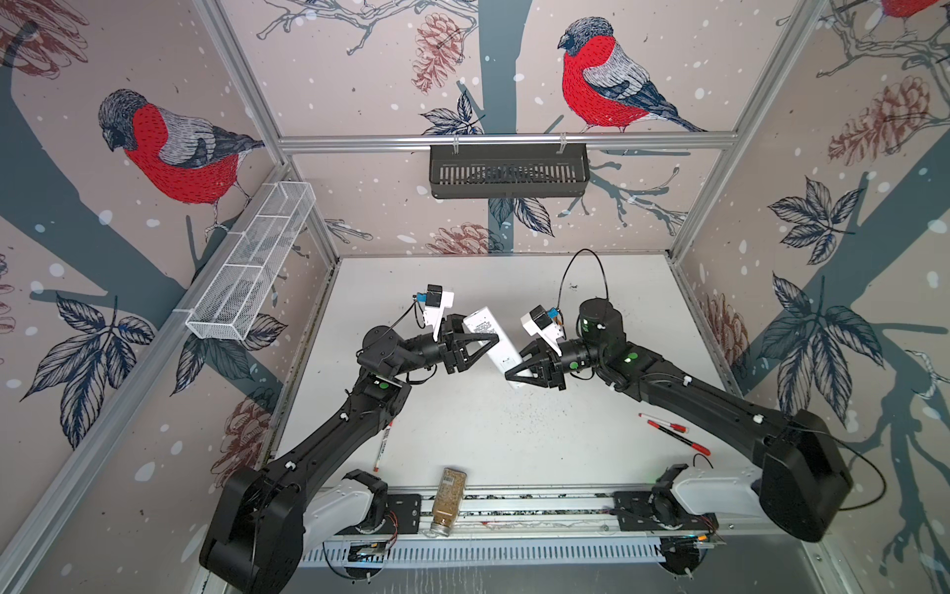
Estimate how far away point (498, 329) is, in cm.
63.6
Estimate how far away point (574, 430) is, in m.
0.87
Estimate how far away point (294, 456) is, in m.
0.46
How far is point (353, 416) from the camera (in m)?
0.54
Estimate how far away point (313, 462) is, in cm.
46.2
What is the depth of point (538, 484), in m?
0.79
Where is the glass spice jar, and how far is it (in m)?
(450, 491), 0.734 m
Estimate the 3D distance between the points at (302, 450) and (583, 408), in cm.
65.5
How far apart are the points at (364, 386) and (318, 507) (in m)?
0.18
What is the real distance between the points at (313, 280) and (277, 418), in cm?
45.4
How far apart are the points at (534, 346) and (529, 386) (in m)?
0.30
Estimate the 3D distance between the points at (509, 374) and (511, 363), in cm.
2.2
